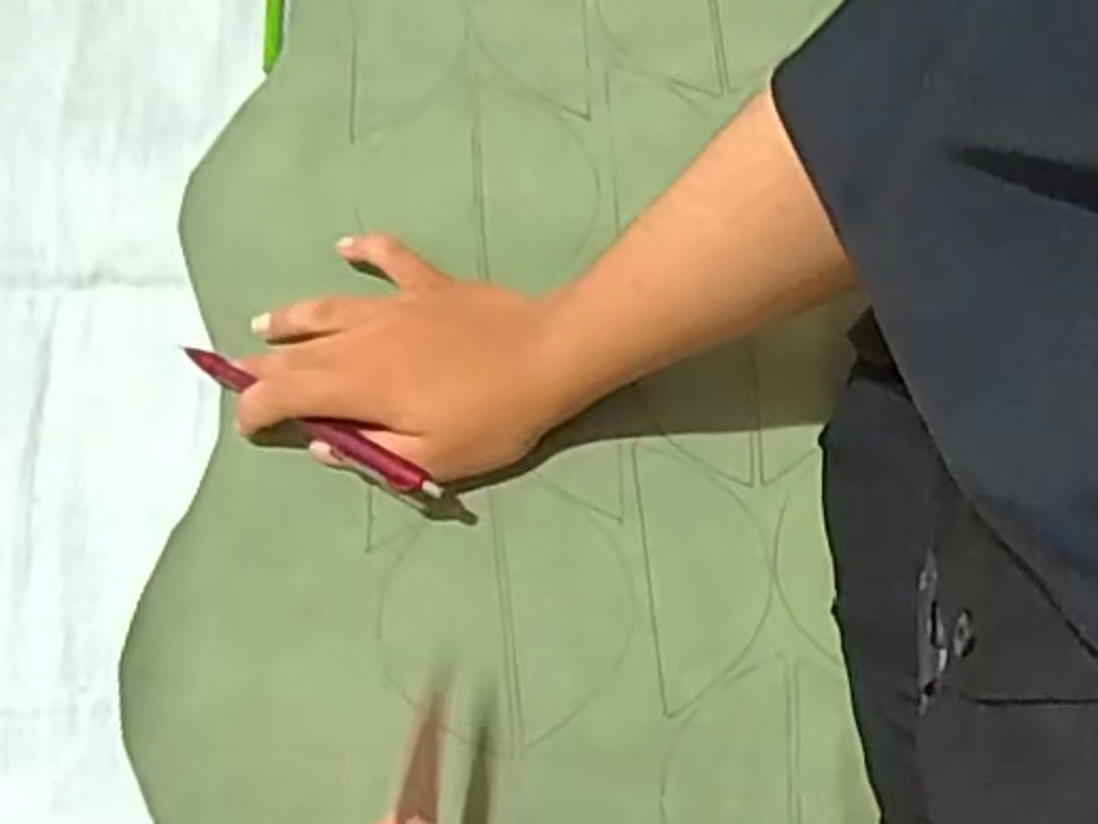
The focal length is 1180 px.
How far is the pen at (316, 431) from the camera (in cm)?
50.2
